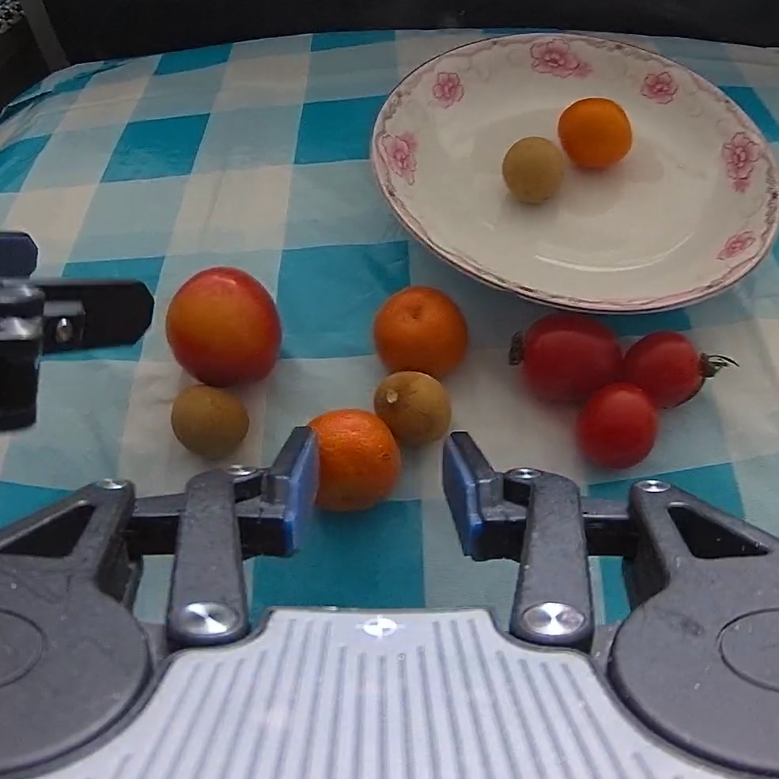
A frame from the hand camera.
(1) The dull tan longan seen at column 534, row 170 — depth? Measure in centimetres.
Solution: About 22.5cm from the camera.
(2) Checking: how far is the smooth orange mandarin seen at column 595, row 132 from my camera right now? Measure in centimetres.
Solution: The depth is 22.9cm.
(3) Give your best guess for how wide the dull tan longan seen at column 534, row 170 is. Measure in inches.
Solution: I'd say 1.0in.
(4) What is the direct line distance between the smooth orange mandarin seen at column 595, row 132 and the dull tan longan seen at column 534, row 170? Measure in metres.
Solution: roughly 0.036m
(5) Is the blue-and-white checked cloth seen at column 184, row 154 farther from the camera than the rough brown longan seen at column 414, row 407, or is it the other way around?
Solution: The blue-and-white checked cloth is further away.
